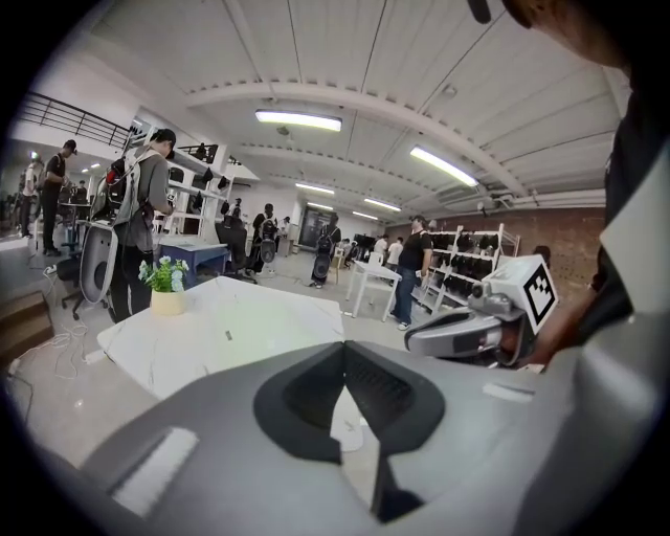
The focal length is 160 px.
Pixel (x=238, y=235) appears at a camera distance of 193.8 centimeters.
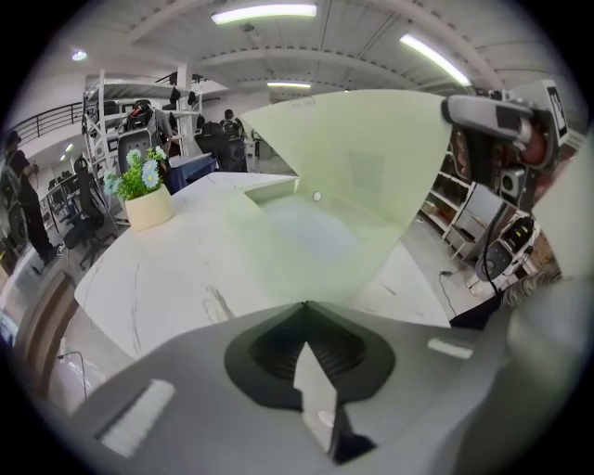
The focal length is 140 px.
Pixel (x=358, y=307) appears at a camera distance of 17.0 centimeters.
